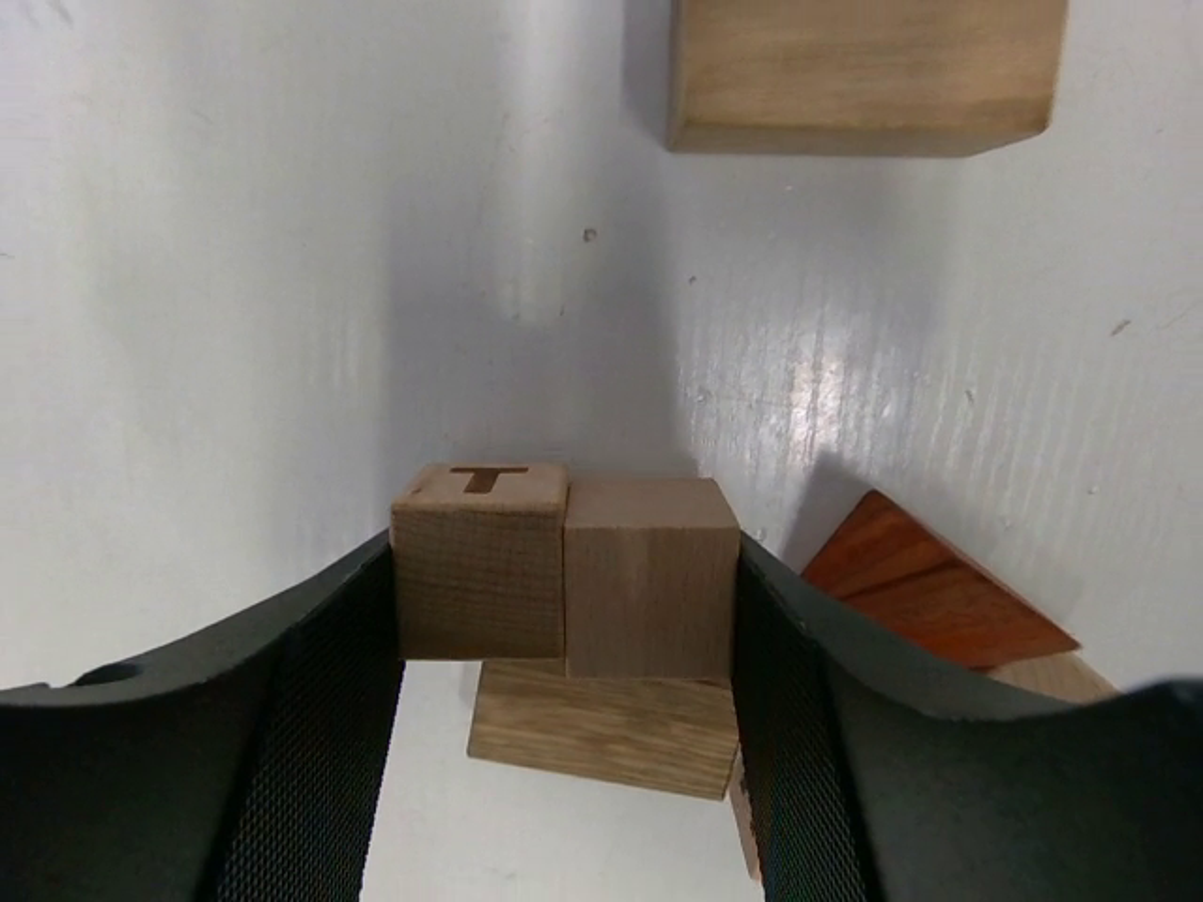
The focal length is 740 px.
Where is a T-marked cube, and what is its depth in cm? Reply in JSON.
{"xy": [482, 562], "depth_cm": 12.4}
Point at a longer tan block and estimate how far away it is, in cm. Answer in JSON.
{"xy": [856, 72], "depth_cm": 11.3}
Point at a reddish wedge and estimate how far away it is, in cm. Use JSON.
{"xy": [916, 589], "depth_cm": 13.1}
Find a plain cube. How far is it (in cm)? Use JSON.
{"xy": [649, 574], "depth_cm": 12.5}
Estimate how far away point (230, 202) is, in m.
0.147
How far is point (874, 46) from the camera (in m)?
0.112
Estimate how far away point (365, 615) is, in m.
0.117
